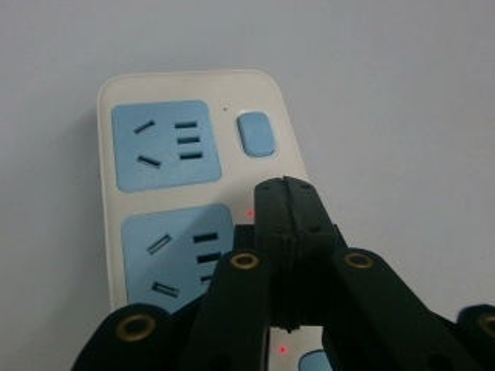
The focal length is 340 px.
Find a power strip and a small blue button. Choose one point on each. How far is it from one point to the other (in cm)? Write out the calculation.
Power strip: pixel (197, 135), depth ≈ 11.9 cm
Small blue button: pixel (256, 133), depth ≈ 12.4 cm
Difference in the image plane ≈ 2.1 cm
Depth difference = 12.4 - 11.9 = 0.5 cm
Straight-line distance = √(difference in the image plane² + depth difference²) = √(2.1² + 0.5²) = 2.2 cm
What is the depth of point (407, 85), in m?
0.194
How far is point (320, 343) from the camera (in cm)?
8.3
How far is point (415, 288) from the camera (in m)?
0.146
